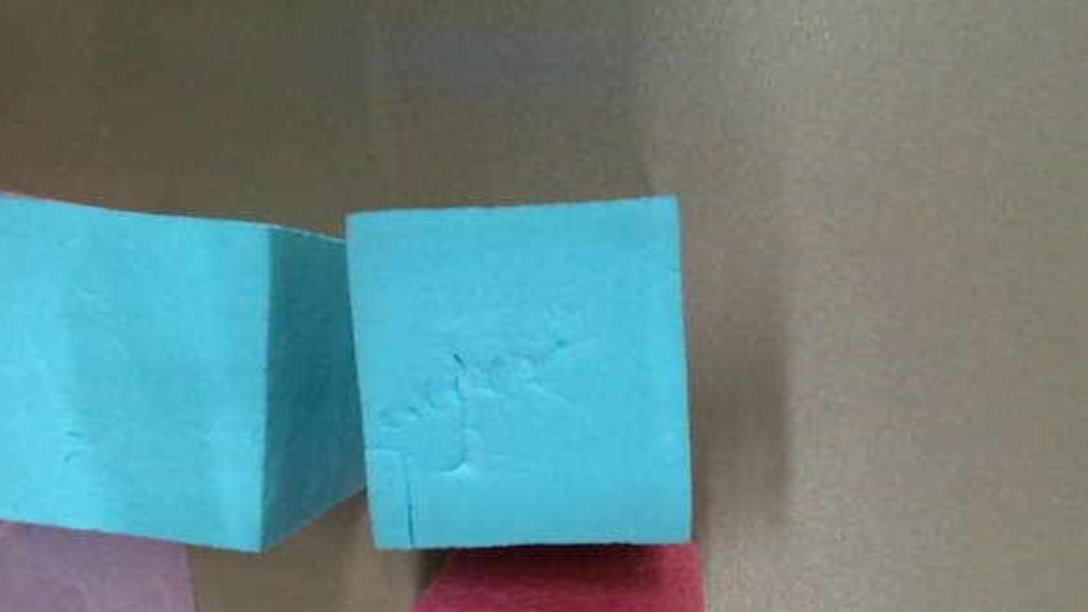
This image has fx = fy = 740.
Prompt: check: width of the light blue block at column 523, row 347 < 3.2 cm?
[1] Yes [2] No
Response: 2

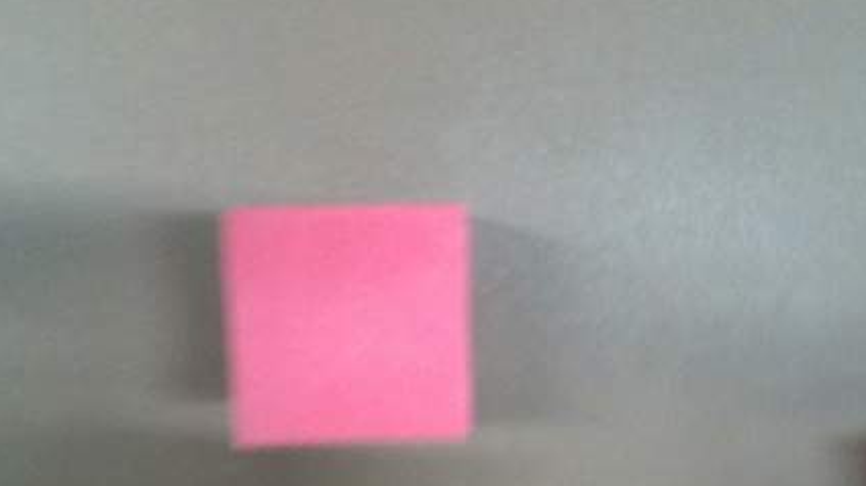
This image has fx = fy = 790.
Prompt: check: width of the pink block at column 348, row 301 < 10 cm?
[1] Yes [2] No
Response: 1

